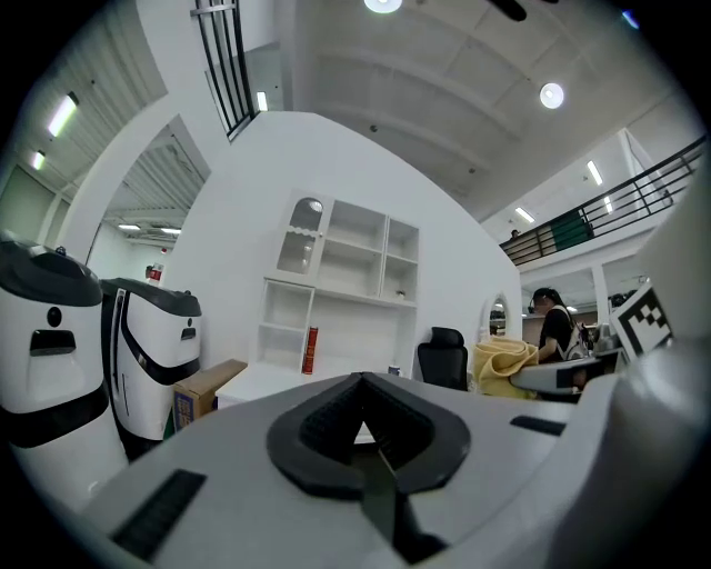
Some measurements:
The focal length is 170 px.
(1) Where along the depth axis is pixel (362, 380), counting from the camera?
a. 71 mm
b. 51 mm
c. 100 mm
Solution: c
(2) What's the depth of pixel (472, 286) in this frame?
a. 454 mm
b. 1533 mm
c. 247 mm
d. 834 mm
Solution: b
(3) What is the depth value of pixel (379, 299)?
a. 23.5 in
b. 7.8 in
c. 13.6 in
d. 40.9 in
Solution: d
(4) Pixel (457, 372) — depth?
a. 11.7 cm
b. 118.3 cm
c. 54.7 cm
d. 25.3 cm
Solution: b
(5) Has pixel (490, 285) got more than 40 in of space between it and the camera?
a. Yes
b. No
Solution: a
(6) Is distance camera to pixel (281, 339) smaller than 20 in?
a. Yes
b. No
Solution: b
